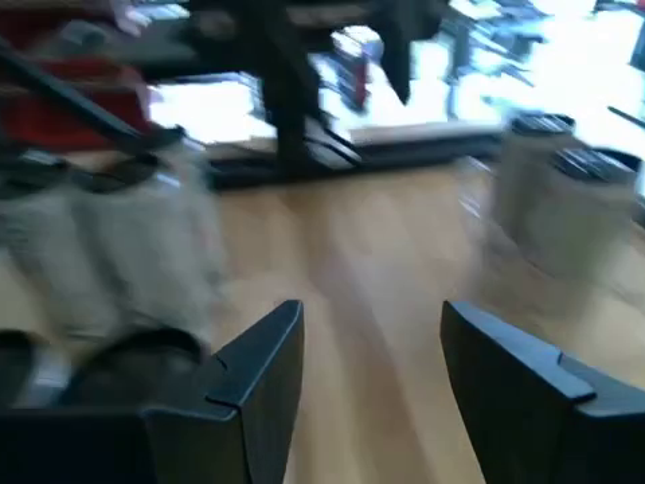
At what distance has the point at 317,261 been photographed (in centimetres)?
45.1

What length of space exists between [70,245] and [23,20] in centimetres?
232.2

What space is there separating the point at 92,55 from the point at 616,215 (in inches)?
86.13

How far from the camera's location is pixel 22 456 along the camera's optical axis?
37 millimetres

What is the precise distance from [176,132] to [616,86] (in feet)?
12.569

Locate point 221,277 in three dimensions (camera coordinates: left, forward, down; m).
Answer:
(0.096, 0.418, 0.034)

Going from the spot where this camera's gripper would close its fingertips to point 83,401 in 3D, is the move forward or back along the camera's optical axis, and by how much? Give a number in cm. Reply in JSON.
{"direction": "forward", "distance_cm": 3.9}

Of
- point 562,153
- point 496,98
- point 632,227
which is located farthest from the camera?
point 496,98

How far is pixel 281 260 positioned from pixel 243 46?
22.9 centimetres

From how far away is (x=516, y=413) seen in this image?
7.0cm

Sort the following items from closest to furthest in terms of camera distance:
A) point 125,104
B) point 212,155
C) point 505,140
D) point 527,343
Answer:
1. point 527,343
2. point 505,140
3. point 212,155
4. point 125,104

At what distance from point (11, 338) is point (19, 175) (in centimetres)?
15.5

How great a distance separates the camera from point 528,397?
0.066 m

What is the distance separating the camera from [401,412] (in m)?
0.306

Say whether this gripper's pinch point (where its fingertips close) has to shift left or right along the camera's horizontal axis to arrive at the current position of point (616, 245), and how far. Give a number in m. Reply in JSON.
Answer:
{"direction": "right", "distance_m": 0.164}

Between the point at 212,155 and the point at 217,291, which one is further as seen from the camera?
the point at 212,155

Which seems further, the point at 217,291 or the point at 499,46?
the point at 499,46

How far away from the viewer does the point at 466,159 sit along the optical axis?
621 mm

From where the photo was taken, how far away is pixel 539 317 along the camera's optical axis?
11.73 inches

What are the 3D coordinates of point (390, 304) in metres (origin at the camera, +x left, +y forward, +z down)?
(-0.062, 0.393, 0.056)

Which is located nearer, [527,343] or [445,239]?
[527,343]

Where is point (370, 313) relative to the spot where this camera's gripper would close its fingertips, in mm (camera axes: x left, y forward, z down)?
(-28, 277, 45)

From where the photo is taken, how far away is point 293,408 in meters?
0.091

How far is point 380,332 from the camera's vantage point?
0.367 meters

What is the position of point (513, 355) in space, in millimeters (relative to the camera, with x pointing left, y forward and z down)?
(-32, 72, 19)

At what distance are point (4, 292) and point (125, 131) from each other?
0.216 meters

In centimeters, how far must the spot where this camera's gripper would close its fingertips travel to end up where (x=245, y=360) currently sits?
4.5
